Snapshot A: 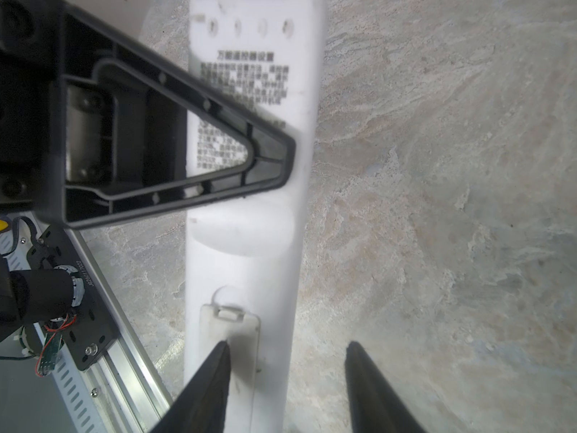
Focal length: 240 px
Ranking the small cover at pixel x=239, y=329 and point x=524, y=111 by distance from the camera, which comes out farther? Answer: point x=524, y=111
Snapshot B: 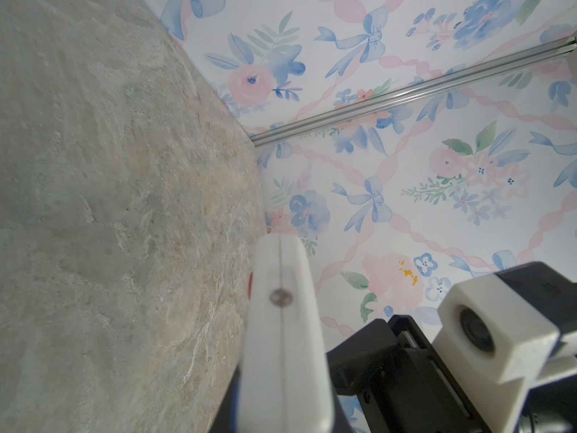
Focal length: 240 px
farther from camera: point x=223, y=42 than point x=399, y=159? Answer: no
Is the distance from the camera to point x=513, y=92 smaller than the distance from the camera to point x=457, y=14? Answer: no
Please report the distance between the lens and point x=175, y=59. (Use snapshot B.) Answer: approx. 425 mm
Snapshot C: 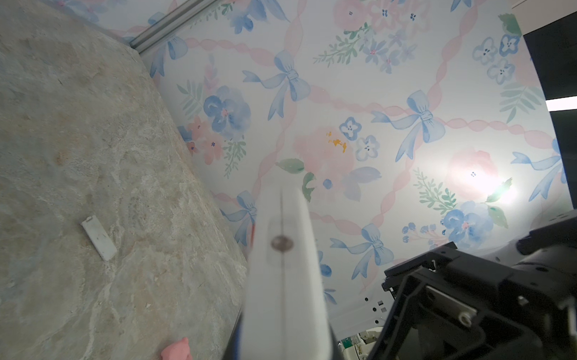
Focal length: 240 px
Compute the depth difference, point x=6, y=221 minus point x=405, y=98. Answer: approx. -441 mm
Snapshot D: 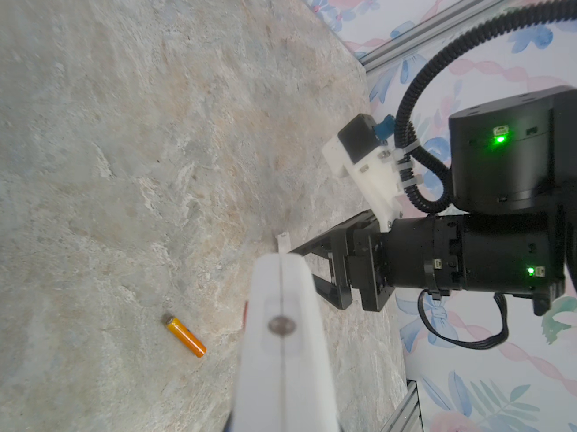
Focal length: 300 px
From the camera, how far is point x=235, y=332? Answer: approx. 290 mm
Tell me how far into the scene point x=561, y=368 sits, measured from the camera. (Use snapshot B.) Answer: approx. 106 mm
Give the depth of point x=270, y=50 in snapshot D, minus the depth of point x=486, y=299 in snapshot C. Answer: 299 mm
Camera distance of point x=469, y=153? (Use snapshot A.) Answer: approx. 243 mm
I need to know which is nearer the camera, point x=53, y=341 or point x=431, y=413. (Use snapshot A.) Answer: point x=431, y=413
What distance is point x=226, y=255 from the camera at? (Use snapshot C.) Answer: approx. 643 mm
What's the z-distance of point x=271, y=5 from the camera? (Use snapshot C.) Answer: approx. 669 mm
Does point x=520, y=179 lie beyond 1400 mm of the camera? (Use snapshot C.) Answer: no
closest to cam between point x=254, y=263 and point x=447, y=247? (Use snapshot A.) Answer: point x=254, y=263
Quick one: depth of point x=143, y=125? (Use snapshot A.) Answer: approx. 92 mm
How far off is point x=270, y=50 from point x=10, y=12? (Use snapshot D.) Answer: approx. 292 mm
